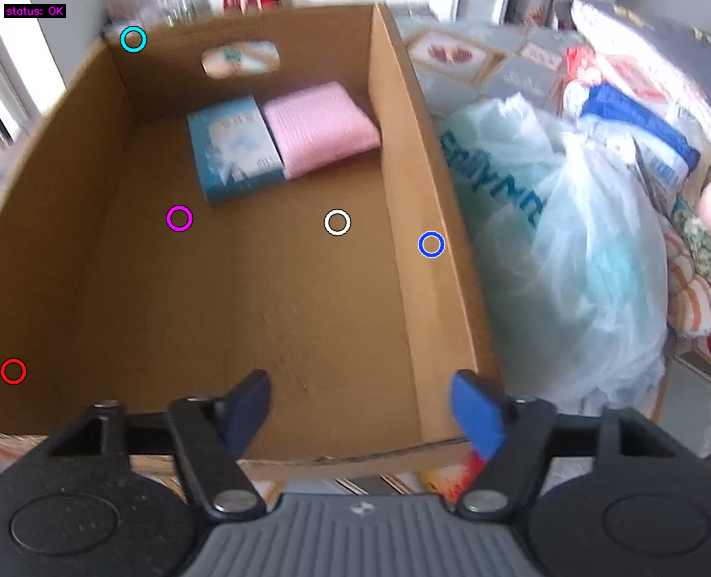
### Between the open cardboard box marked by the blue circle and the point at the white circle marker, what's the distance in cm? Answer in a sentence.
The direct distance between the open cardboard box marked by the blue circle and the point at the white circle marker works out to 12.8 cm.

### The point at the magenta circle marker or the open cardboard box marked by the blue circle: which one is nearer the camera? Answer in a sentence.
Weighing the point at the magenta circle marker against the open cardboard box marked by the blue circle for camera distance, the nearer is the open cardboard box marked by the blue circle.

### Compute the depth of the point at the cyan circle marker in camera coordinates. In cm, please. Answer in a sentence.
The estimated depth of the point at the cyan circle marker from the camera is 32.6 cm.

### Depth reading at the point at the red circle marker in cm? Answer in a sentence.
Judging by eye, the point at the red circle marker is 20.7 cm from the camera.

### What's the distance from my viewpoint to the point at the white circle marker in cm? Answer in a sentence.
The picture puts the point at the white circle marker at a depth of 32.3 cm.

